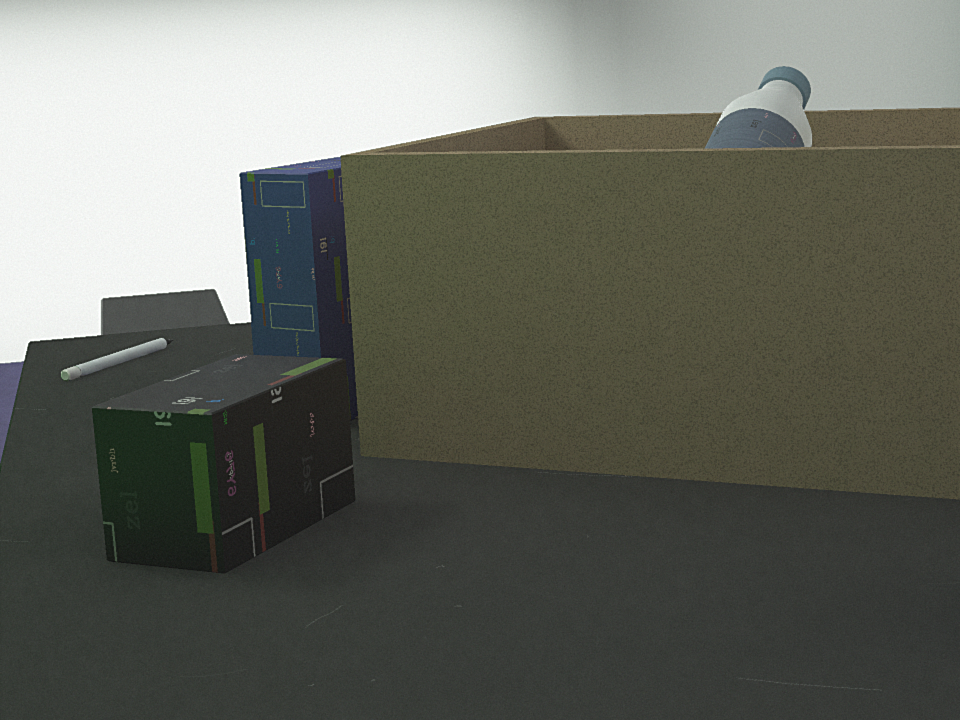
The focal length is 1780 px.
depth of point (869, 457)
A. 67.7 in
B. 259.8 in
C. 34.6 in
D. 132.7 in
C.
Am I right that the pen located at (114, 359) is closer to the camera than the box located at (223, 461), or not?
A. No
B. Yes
A.
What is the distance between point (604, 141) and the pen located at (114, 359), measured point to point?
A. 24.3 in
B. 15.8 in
B.
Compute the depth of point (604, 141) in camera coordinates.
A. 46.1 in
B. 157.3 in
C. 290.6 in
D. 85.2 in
A.
